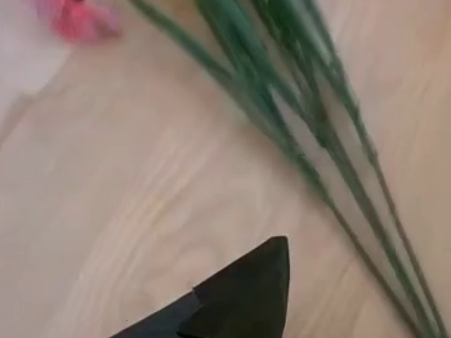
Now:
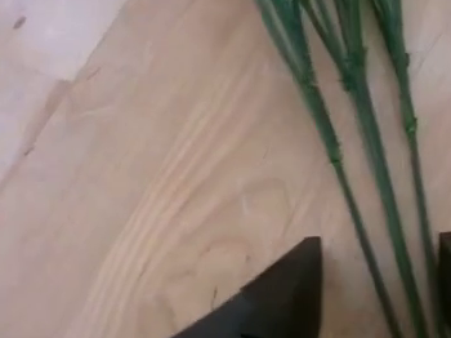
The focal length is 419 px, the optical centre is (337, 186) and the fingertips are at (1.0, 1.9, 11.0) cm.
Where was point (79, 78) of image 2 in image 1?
[43, 94]
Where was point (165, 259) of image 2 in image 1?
[145, 260]
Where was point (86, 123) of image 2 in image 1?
[55, 137]
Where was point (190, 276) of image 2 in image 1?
[168, 274]
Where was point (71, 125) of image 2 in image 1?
[38, 138]
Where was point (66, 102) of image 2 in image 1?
[30, 115]
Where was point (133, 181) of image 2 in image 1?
[109, 191]
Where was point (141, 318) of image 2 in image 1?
[122, 310]
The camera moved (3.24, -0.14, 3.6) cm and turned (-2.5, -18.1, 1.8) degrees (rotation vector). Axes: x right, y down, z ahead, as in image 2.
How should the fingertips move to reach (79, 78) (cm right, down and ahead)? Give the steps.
Same point in image 1: (43, 94)
Lens distortion: small
Corrected for the turn = (43, 94) rotated by (2.5, 18.1, -1.8) degrees = (205, 96)
Shift in x = 205 - 79 = 126 px
Pixels from centre = 205 - 337 = -132 px
Depth = (focal length * move right - pixels from centre * move ahead) / shift = (419 * 3.24 - (-132) * 3.6) / 126 = (1357.56 - (-475.2)) / 126 = 1832.76 / 126 = 14.5 cm
Right of the camera = (x - centre x) * depth / focal length = (79 - 337) * 14.5 / 419 = -8.9 cm
Down from the camera = (y - centre y) * depth / focal length = (78 - 186) * 14.5 / 419 = -3.7 cm
Offset = (right, down, depth) - fingertips = (-8.9, -3.7, 14.5) - (1.0, 1.9, 11.0) = (-9.9, -5.6, 3.5) cm
Between the fingers? no
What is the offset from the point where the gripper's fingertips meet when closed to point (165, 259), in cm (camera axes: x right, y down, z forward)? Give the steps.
Same point in image 1: (145, 260)
Lens distortion: small
Corrected for the turn = (145, 260) rotated by (2.5, 18.1, -1.8) degrees = (292, 239)
Shift in x = 292 - 165 = 127 px
Pixels from centre = 292 - 337 = -45 px
Depth = (focal length * move right - pixels from centre * move ahead) / shift = (419 * 3.24 - (-45) * 3.6) / 127 = (1357.56 - (-162)) / 127 = 1519.56 / 127 = 12.0 cm
Right of the camera = (x - centre x) * depth / focal length = (165 - 337) * 12.0 / 419 = -4.9 cm
Down from the camera = (y - centre y) * depth / focal length = (259 - 186) * 12.0 / 419 = 2.1 cm
Offset = (right, down, depth) - fingertips = (-4.9, 2.1, 12.0) - (1.0, 1.9, 11.0) = (-5.9, 0.2, 1.0) cm
Between the fingers? no
